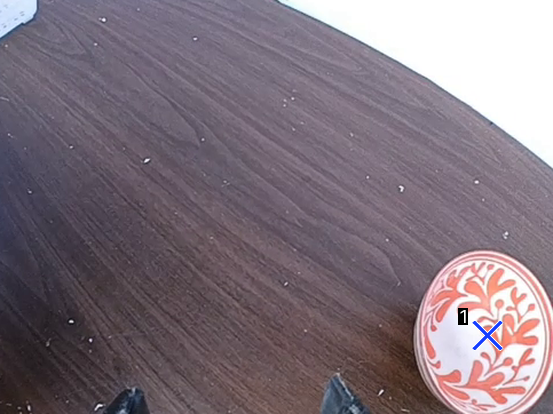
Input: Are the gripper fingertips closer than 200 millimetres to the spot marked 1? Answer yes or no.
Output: No.
